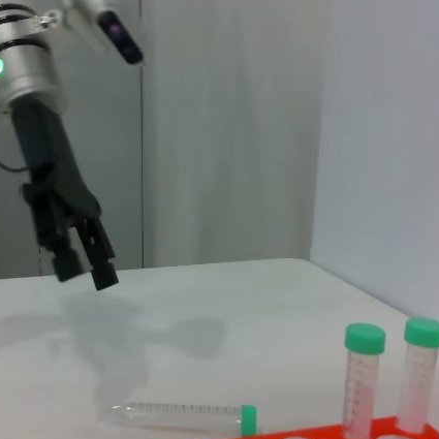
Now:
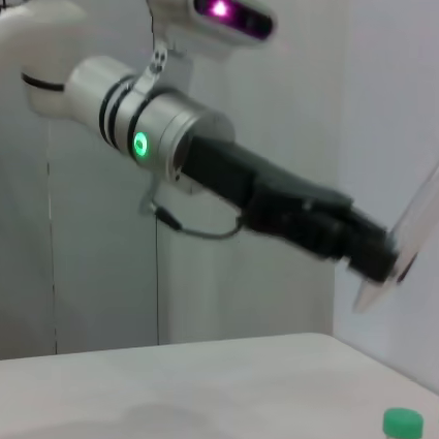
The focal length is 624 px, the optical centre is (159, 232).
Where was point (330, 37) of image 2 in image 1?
out of view
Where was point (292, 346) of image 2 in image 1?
[269, 269]
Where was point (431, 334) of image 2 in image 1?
[406, 257]
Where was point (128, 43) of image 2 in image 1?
out of view
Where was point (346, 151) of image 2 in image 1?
[332, 70]
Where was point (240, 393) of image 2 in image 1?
[214, 313]
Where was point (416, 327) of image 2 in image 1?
[392, 251]
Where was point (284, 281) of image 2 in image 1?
[266, 207]
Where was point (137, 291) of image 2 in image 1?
[122, 218]
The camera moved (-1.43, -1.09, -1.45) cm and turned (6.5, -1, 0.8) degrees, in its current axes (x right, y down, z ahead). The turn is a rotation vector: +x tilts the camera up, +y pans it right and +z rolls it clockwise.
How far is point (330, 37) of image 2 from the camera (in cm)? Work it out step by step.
In image 1: out of view, so can't triangulate
Depth: about 96.1 cm
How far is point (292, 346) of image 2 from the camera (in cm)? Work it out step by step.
In image 1: (269, 269)
Lens distortion: small
With the camera's turn undone = (269, 269) rotated by (-6.5, 1, -0.8) degrees = (283, 339)
Disparity in x = 283 - 292 = -9 px, too small to triangulate
Depth: about 86.1 cm
